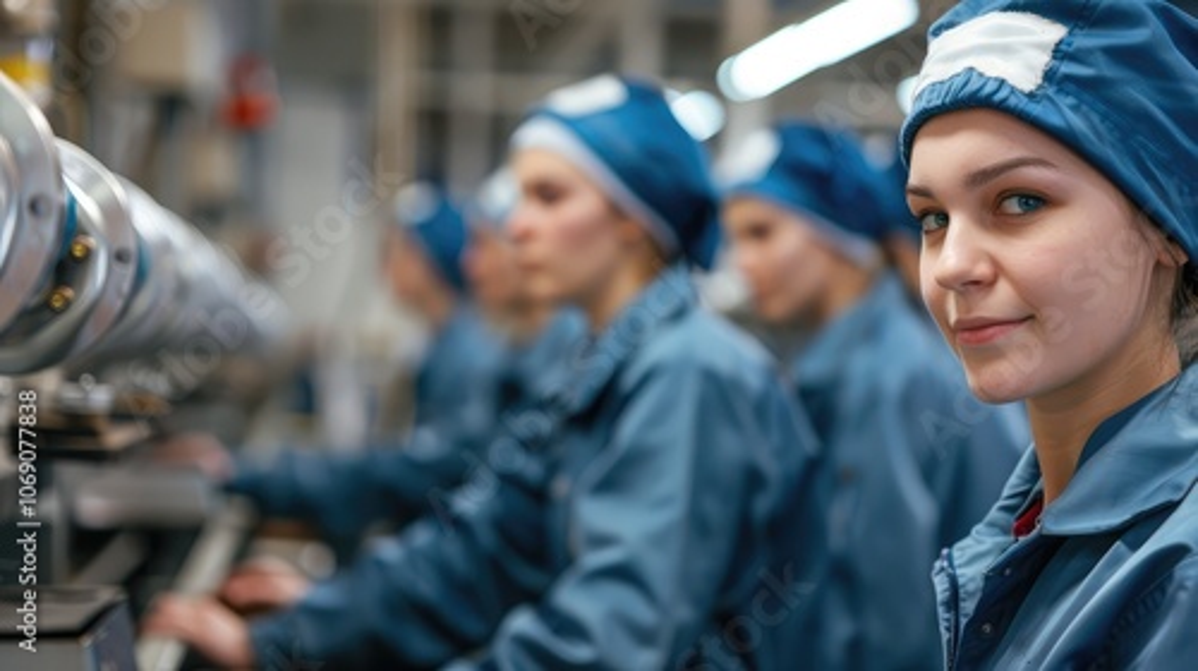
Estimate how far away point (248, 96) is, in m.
5.79
